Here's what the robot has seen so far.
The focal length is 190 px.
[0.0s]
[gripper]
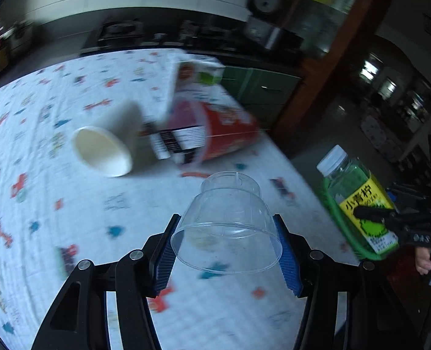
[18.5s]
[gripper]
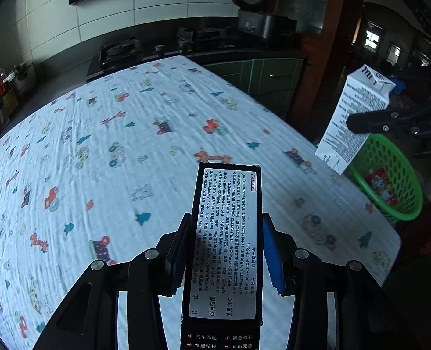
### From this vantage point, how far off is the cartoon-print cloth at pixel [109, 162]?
The camera is 24.5 cm from the cartoon-print cloth at pixel [109, 162].

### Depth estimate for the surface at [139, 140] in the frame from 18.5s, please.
Roughly 27.5 cm from the viewpoint.

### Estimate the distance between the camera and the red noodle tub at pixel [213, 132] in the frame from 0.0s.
19.5 cm from the camera.

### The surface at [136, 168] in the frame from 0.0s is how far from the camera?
Its depth is about 21.8 cm.

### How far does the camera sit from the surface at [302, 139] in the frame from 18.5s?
Around 29.0 cm.

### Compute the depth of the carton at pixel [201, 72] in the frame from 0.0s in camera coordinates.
Approximately 21.7 cm.

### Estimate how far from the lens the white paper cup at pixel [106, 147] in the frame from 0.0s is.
It's roughly 17.5 cm from the lens.

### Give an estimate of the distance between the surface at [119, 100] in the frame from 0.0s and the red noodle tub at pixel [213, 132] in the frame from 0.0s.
roughly 21.2 cm

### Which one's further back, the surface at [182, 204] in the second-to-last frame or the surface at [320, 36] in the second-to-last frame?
It's the surface at [320, 36] in the second-to-last frame.

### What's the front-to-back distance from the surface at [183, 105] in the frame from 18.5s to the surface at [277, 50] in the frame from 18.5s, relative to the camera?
Around 41.5 cm, I think.

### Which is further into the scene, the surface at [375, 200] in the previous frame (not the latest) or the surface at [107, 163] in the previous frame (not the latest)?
The surface at [107, 163] in the previous frame (not the latest), I'd say.

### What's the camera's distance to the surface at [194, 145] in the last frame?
Looks like 26.9 cm.

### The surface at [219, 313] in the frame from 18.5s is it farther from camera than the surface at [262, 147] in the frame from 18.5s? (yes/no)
No.

